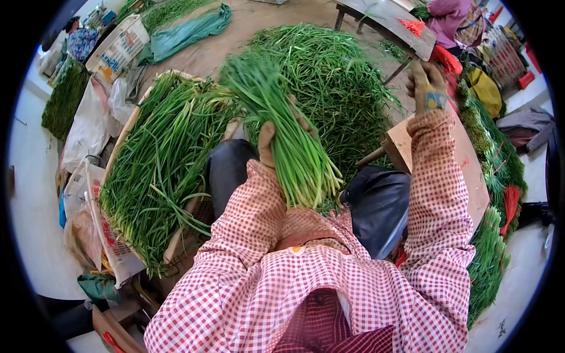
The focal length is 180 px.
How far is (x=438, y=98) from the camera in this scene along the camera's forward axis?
0.19m

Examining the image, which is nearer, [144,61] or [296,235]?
[296,235]

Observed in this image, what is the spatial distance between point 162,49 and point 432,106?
5.653 ft

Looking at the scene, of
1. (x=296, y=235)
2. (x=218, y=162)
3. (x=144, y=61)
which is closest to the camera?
(x=296, y=235)

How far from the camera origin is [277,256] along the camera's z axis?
0.26 meters

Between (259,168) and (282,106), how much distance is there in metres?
0.12

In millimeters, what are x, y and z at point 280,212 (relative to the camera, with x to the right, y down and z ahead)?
(-7, 80, 362)

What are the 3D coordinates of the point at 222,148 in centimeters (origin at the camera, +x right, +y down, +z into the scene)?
(-14.5, -5.6, 40.9)

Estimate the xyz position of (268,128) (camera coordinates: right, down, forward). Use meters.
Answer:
(-0.026, -0.072, 0.291)

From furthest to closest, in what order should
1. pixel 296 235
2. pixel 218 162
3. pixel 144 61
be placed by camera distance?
1. pixel 144 61
2. pixel 218 162
3. pixel 296 235

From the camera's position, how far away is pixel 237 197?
13.40 inches

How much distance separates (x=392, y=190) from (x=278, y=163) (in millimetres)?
325

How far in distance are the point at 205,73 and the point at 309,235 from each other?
3.693 feet

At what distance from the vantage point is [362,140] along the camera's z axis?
2.850 feet

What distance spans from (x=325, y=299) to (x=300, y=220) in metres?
0.25

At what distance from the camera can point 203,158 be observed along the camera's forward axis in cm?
44.8

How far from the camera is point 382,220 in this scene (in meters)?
0.40

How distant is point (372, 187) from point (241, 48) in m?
1.12

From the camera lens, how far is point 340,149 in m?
0.82

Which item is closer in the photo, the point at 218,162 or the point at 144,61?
the point at 218,162

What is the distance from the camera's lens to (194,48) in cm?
98.6

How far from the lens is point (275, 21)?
109.1cm
